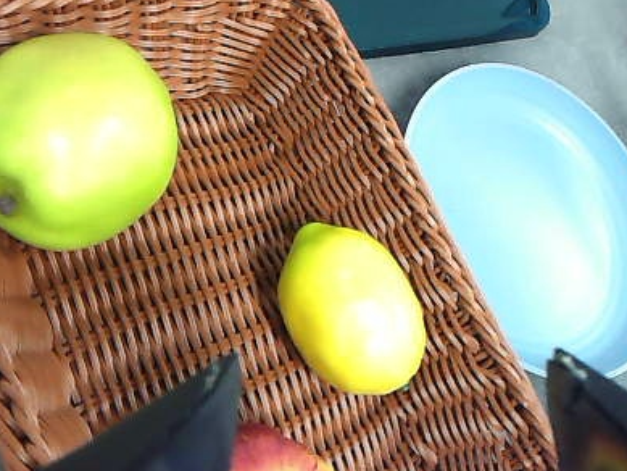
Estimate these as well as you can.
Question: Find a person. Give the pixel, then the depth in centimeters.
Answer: Not visible

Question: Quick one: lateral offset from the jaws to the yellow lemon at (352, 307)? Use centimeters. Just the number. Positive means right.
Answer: -1.8

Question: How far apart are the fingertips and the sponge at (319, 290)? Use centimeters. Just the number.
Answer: No sponge in this image

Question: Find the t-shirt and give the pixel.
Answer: Not in the image

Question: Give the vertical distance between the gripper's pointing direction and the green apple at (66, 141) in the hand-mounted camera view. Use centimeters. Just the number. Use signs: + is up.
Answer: +1.3

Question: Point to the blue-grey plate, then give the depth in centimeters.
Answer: (545, 212), 46.8 cm

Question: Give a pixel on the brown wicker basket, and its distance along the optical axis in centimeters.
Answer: (269, 147), 37.2 cm

